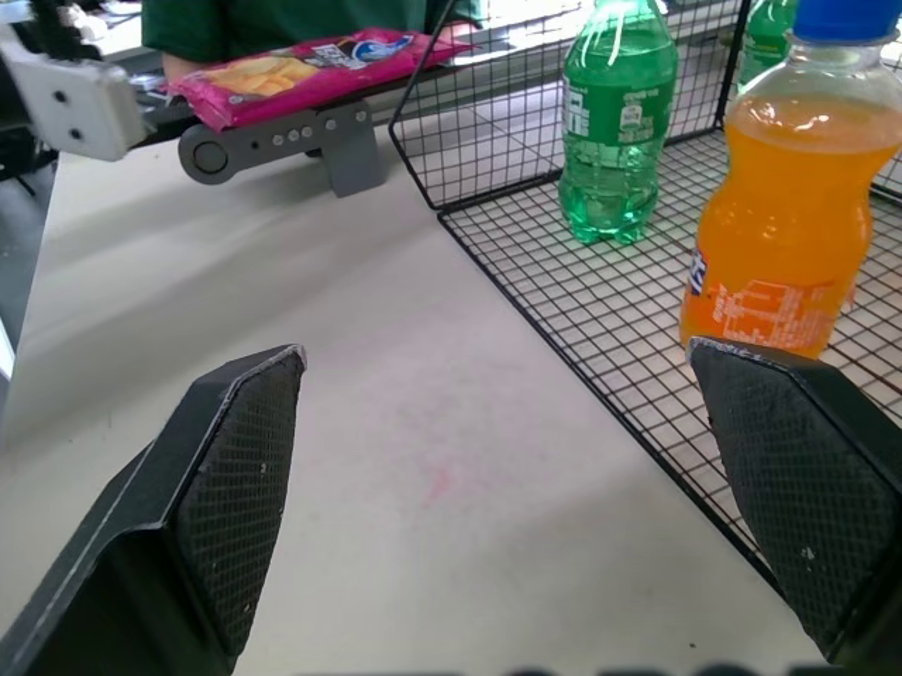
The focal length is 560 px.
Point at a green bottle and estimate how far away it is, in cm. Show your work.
Pixel: (622, 59)
Opposite edges: (564, 119), (667, 124)
Size in pixels = sqrt((667 - 564)^2 + (124 - 119)^2) = 103 px
Physical size ≈ 6.2 cm
Distance = focal length * physical size / size in pixels = 560 * 6.2 / 103 = 33.7 cm
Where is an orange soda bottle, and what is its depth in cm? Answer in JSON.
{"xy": [815, 123], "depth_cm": 18.7}
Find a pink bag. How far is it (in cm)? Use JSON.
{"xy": [261, 88], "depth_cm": 40.2}
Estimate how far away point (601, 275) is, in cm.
34.6
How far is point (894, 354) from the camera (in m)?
0.266
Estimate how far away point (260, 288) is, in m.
0.377
